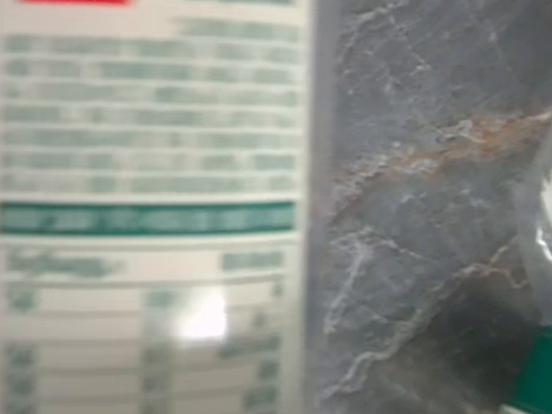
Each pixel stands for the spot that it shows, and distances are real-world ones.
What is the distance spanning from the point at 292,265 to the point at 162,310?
0.017 m

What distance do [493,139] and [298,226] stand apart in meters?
0.107

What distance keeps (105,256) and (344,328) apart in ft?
0.326

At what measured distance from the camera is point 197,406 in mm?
69

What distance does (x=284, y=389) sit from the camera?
75mm

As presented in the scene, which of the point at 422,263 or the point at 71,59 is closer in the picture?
the point at 71,59

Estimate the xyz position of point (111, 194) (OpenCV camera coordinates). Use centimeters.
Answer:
(-1.8, -0.1, 6.1)

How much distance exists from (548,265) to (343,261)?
0.177 feet

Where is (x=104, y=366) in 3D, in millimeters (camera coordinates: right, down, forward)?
(-20, 17, 64)

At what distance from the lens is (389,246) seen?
0.513ft

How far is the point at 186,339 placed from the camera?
0.220ft

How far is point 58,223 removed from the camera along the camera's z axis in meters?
0.060

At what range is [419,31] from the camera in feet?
0.516

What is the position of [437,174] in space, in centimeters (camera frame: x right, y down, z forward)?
(3.7, -0.9, 16.0)

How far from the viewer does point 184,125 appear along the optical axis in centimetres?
6.3

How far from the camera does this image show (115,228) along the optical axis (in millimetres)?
62

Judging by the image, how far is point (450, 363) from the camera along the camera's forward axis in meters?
0.164

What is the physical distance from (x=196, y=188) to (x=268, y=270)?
0.013 metres

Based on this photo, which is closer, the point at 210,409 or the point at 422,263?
the point at 210,409
